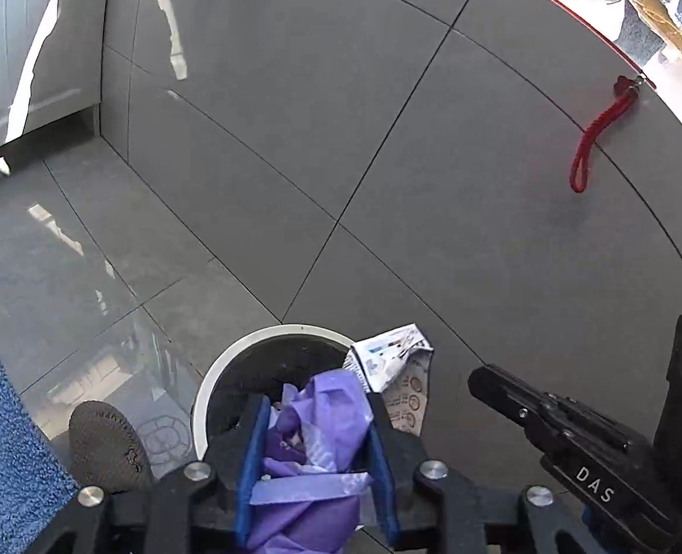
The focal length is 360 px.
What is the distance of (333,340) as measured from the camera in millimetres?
431

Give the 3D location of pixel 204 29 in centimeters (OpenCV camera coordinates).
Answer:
(-20.2, -39.7, 43.9)

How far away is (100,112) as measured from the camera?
2.535 feet

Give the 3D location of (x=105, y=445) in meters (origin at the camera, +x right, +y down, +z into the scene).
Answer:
(-0.342, 0.241, 0.402)

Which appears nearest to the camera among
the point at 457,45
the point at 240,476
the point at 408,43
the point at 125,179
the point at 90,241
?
the point at 240,476

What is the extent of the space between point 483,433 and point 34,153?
127.5 centimetres

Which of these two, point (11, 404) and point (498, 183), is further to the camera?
point (498, 183)

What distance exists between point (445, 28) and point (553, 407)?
0.331 m

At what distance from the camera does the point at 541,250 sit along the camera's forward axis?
340mm

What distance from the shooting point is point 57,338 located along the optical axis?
20.29 inches

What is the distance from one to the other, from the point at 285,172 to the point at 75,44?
669mm

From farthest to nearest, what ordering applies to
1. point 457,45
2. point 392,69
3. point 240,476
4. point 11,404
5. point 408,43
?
point 392,69 > point 408,43 > point 457,45 > point 11,404 > point 240,476

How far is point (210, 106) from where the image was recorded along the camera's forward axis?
52.5 cm

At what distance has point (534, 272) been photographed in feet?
1.169

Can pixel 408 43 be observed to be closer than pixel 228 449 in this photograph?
No

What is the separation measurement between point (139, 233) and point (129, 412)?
39.6cm

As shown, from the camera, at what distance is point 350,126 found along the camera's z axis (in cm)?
40.8

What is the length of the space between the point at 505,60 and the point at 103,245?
0.782 metres

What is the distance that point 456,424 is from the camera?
55.3cm

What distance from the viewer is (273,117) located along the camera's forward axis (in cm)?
46.5

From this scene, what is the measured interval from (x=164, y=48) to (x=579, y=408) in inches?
30.05

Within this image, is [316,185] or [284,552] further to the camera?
[316,185]

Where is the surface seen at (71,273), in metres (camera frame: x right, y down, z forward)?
(-0.552, -0.021, 0.594)
